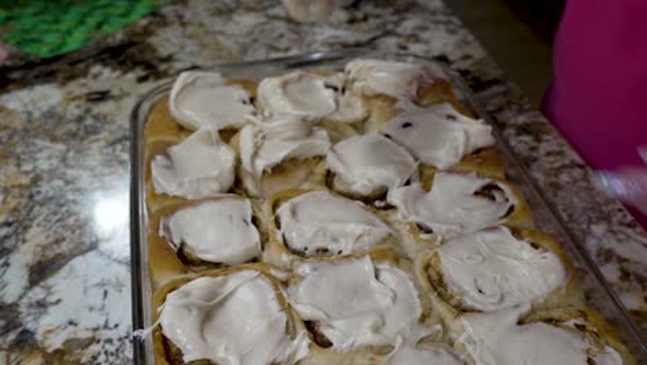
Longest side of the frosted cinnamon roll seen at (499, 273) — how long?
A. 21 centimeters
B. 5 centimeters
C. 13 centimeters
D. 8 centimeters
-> D.
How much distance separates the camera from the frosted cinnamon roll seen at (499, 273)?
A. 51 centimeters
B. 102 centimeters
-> A.
